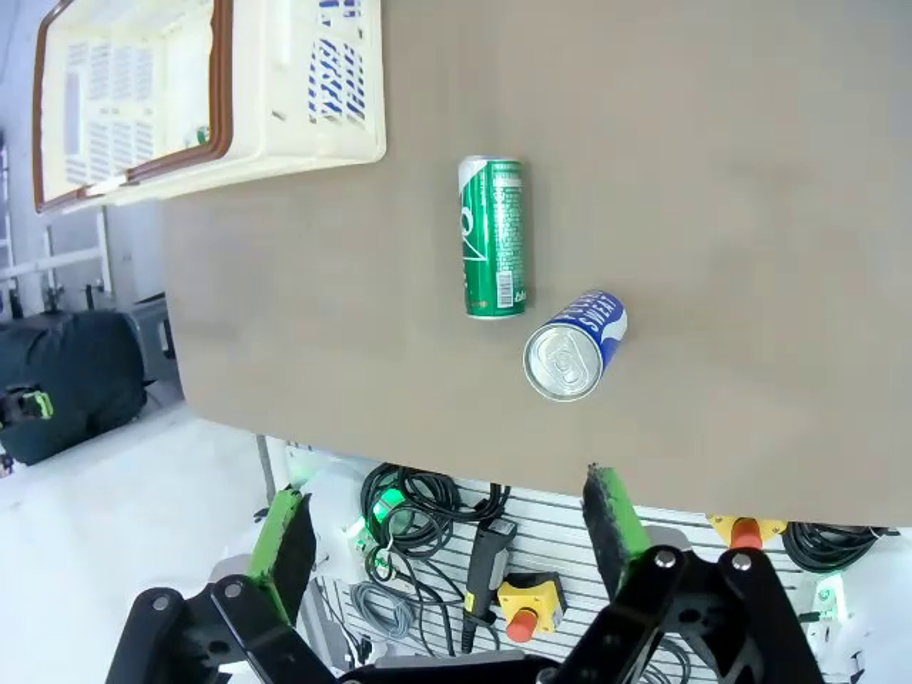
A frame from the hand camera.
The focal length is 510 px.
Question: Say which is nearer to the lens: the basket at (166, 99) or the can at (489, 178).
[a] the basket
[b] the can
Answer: [b] the can

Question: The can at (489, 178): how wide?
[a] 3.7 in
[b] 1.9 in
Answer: [b] 1.9 in

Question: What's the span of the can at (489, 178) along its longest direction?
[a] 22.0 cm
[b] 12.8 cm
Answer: [b] 12.8 cm

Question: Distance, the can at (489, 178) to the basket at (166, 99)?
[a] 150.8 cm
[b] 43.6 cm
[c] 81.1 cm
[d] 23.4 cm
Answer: [b] 43.6 cm

